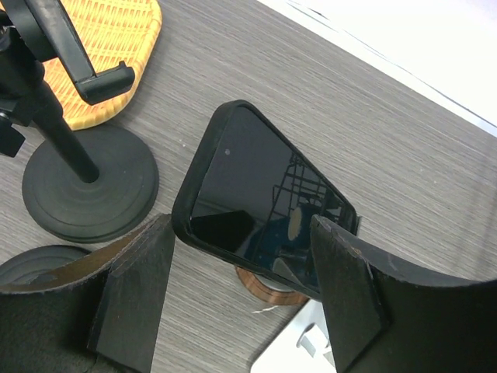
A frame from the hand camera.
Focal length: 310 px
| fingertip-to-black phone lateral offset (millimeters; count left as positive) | -4 |
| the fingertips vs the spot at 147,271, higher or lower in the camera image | higher |
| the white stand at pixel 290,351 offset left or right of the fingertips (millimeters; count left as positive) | -38 |
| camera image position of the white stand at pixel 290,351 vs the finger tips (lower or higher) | lower |
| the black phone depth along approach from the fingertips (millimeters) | 11 |
